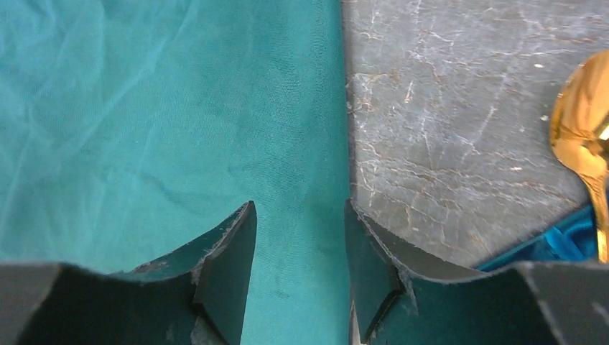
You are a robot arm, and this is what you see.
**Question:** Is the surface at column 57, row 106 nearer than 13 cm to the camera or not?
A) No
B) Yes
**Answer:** A) No

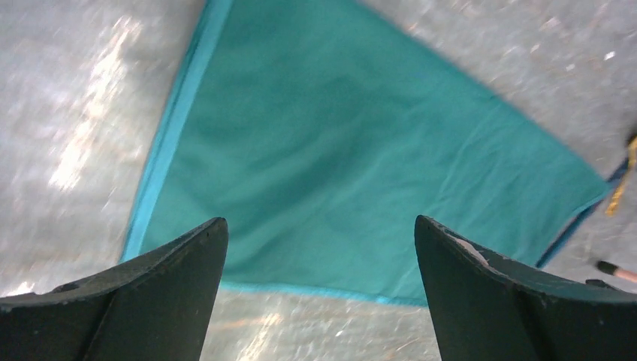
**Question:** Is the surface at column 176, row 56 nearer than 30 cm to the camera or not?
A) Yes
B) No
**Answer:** A) Yes

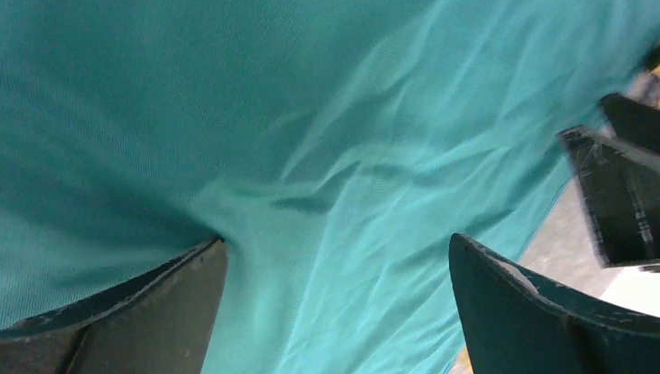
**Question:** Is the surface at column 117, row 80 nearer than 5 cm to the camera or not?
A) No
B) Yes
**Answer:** A) No

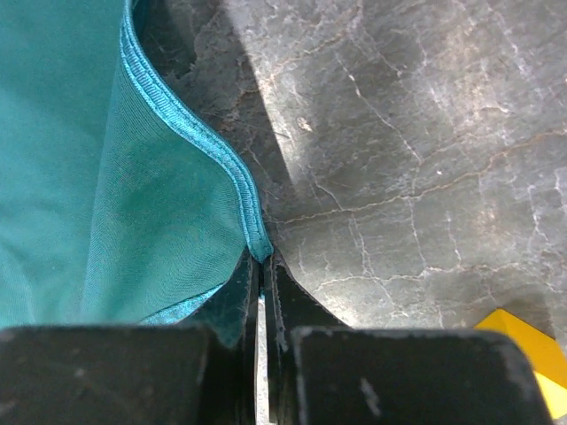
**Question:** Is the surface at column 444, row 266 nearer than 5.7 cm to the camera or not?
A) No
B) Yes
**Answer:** A) No

